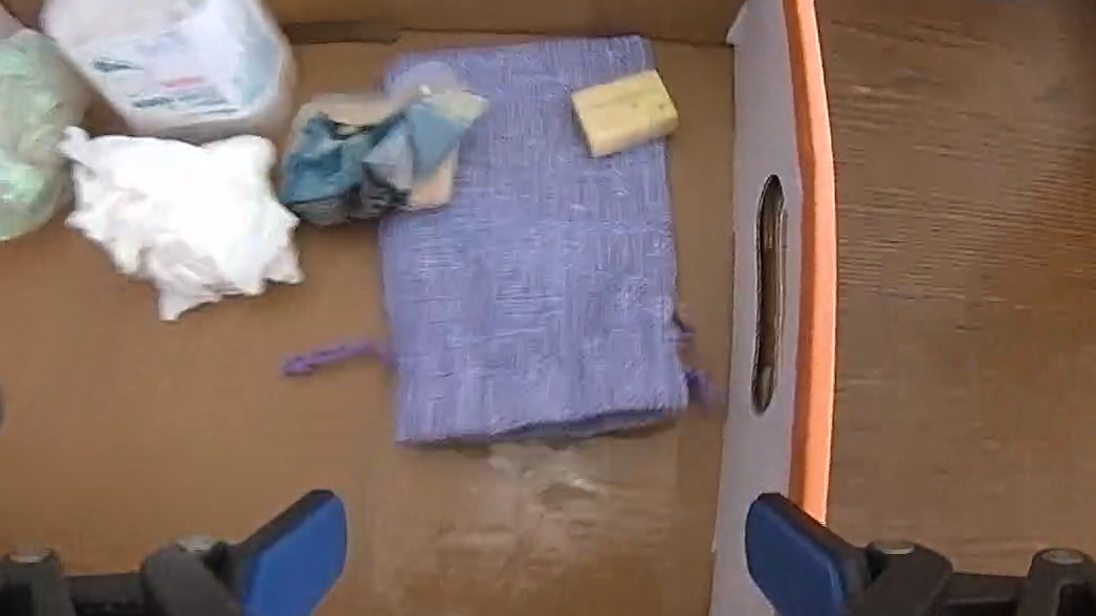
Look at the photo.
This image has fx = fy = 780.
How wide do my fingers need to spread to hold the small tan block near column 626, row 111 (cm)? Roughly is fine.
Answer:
The breadth of the small tan block near column 626, row 111 is about 3 centimeters.
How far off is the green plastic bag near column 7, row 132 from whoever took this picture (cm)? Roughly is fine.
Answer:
From the lens, the green plastic bag near column 7, row 132 is about 23 centimeters away.
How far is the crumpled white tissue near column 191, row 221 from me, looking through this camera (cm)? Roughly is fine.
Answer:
Along the camera's viewing axis, the crumpled white tissue near column 191, row 221 is 23 centimeters out.
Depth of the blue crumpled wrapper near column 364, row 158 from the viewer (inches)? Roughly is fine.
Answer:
Looking through the camera, the blue crumpled wrapper near column 364, row 158 is about 9 inches away.
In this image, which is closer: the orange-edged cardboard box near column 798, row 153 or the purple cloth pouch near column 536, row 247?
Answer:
Between the orange-edged cardboard box near column 798, row 153 and the purple cloth pouch near column 536, row 247, the lens is nearest to the orange-edged cardboard box.
